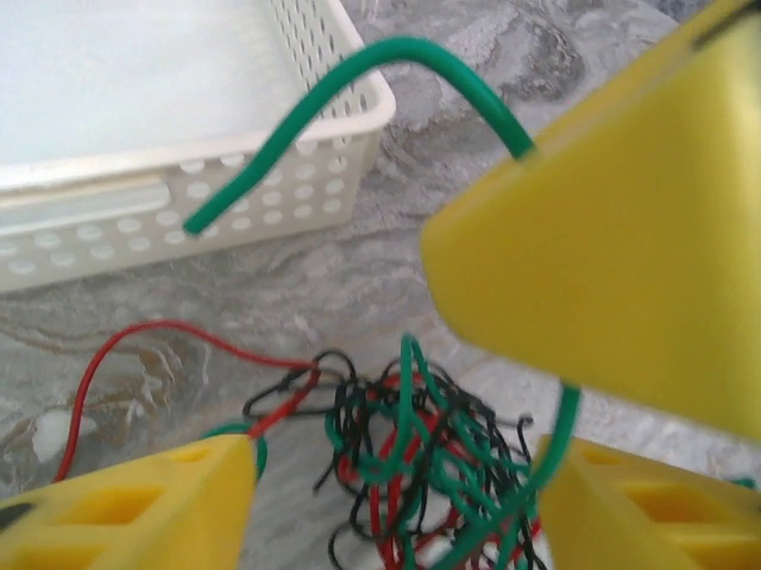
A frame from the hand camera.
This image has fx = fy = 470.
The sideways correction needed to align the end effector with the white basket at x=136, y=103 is 15 centimeters left.
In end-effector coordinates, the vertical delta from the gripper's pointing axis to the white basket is 5 centimeters up.
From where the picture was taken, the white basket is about 27 centimeters away.
